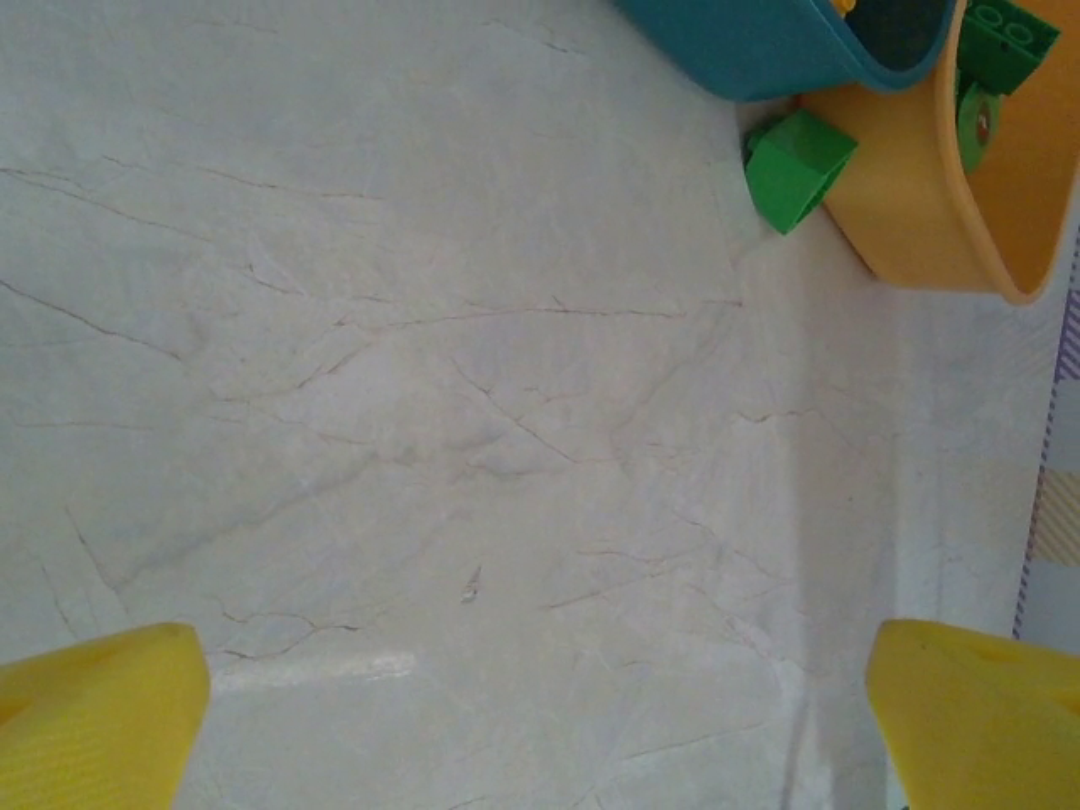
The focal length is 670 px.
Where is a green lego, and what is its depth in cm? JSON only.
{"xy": [800, 152], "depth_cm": 25.7}
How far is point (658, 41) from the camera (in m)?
0.22
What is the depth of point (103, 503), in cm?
14.0
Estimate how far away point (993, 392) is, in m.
0.48
